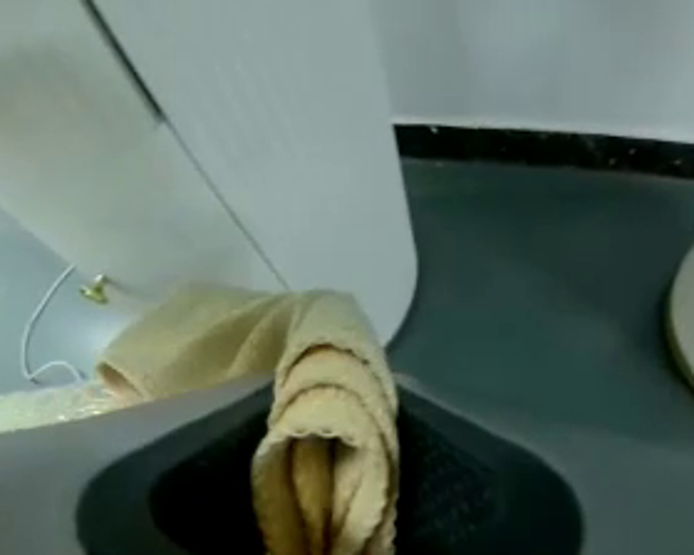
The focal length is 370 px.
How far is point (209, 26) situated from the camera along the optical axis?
14.5cm

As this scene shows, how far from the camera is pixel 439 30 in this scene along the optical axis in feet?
1.633

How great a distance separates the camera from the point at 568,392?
0.498 meters

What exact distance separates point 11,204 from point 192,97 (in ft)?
0.517

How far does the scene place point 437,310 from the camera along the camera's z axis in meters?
0.601

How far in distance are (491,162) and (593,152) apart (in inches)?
7.80

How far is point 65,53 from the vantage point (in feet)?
0.381

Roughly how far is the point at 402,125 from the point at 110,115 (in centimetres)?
62.9

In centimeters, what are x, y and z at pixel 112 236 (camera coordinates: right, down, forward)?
(-15.6, -2.2, 22.4)

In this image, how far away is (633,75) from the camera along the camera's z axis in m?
0.450

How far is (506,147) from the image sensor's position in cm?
66.1

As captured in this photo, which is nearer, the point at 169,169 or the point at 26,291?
the point at 169,169

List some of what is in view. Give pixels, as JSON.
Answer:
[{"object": "cloth", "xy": [320, 459]}]

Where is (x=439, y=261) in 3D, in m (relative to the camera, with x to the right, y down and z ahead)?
(0.160, -0.025, 0.638)

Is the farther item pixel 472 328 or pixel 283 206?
pixel 472 328

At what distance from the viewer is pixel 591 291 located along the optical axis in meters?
0.549

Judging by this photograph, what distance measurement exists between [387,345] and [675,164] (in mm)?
630

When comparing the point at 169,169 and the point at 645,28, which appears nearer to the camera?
the point at 169,169
